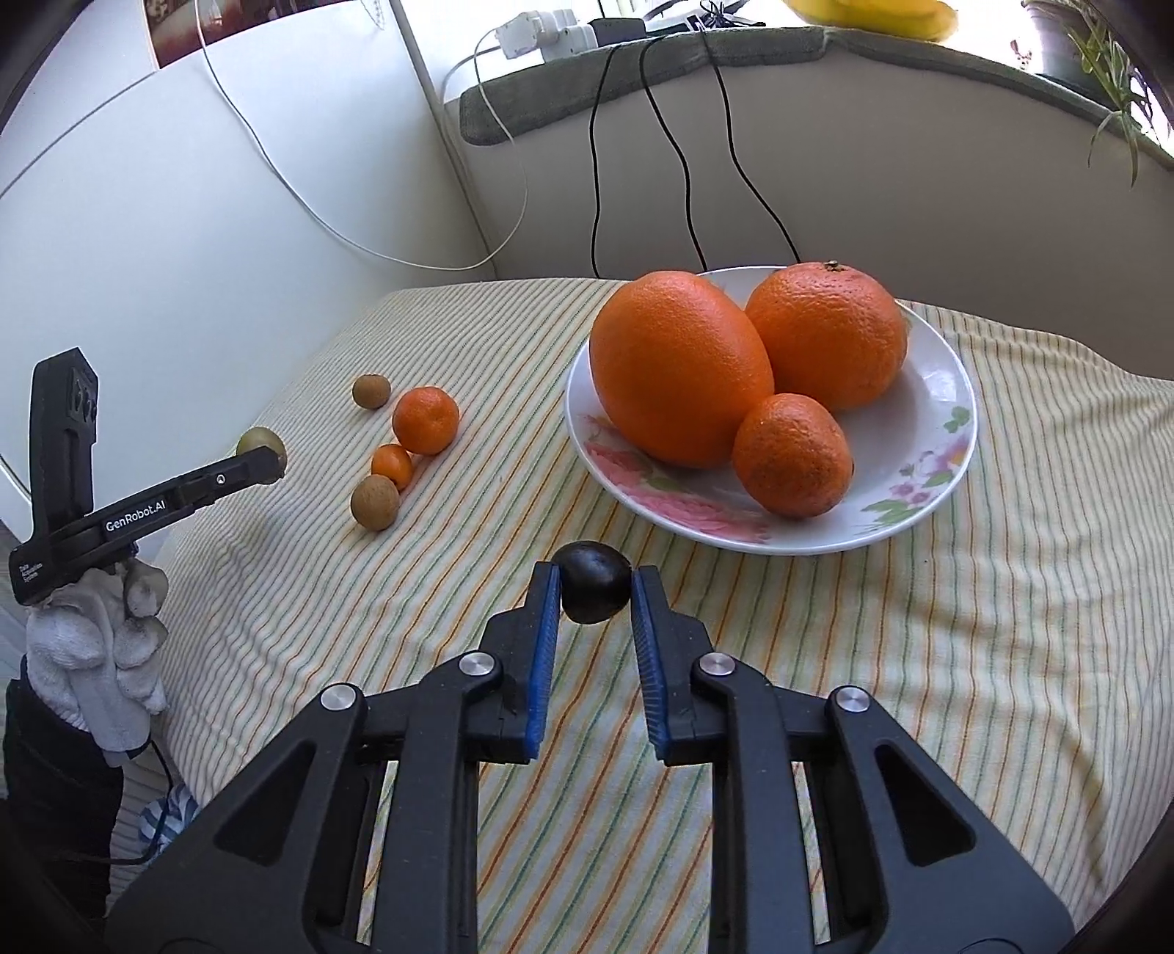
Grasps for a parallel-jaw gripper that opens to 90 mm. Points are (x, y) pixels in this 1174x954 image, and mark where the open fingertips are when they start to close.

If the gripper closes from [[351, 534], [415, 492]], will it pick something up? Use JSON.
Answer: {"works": true}

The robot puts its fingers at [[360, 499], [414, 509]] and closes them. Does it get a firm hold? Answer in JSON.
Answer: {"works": true}

